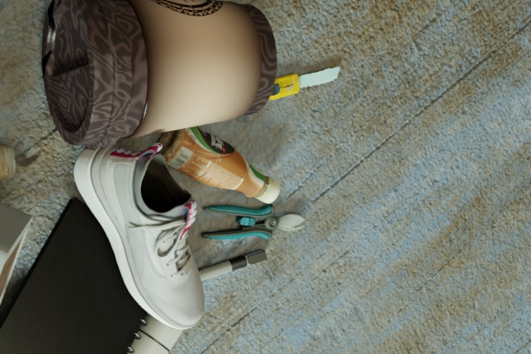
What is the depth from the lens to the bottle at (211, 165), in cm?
104.4
